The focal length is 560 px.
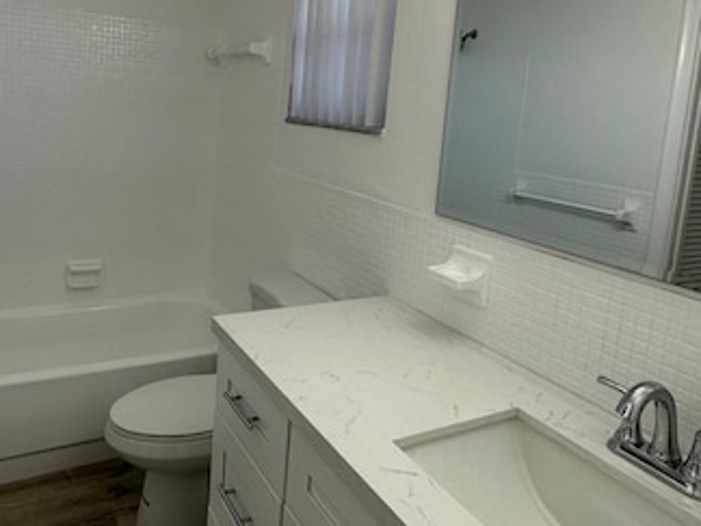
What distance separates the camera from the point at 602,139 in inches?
47.1

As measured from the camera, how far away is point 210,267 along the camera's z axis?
9.76 ft

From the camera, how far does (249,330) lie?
1370 mm

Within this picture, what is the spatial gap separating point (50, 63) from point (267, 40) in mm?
1017

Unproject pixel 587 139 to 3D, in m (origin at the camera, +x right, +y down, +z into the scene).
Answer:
(0.49, -0.27, 1.22)

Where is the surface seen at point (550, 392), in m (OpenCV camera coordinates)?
(0.40, 0.25, 1.30)

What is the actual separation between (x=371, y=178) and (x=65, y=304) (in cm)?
179

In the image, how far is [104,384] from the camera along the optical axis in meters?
2.15

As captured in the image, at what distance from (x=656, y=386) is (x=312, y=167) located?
1.30 metres

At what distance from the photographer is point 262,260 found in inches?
95.4

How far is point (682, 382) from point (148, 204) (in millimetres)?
2355

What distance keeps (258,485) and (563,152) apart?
0.98 metres

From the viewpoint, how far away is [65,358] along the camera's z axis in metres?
2.63

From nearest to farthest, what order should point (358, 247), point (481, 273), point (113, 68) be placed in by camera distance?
point (481, 273)
point (358, 247)
point (113, 68)

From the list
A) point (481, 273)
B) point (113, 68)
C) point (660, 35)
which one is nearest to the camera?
point (660, 35)

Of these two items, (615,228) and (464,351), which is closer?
(615,228)

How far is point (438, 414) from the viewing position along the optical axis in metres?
1.15

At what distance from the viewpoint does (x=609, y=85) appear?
46.1 inches

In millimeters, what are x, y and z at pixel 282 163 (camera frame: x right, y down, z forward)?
(-292, -420, 2236)

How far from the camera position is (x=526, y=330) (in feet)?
4.49

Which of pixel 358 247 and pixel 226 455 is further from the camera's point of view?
pixel 358 247

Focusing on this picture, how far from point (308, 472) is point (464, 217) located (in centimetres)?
73
